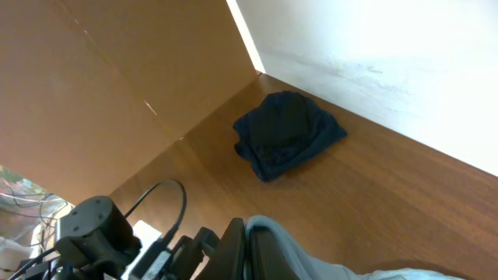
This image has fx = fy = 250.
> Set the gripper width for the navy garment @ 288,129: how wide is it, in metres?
Around 0.269m, I'd say.
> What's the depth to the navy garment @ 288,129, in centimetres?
Roughly 71.8cm from the viewpoint.
